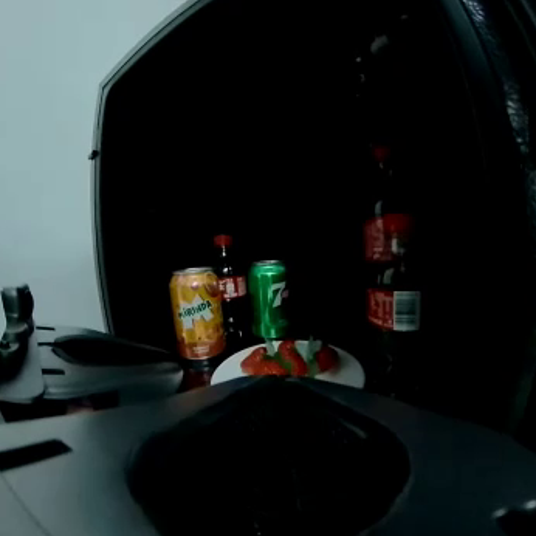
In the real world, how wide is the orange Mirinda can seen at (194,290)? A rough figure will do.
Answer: Roughly 0.06 m
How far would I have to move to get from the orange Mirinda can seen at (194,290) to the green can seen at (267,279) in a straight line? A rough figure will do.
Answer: Roughly 0.10 m
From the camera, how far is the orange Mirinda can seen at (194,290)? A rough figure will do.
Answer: Roughly 0.26 m
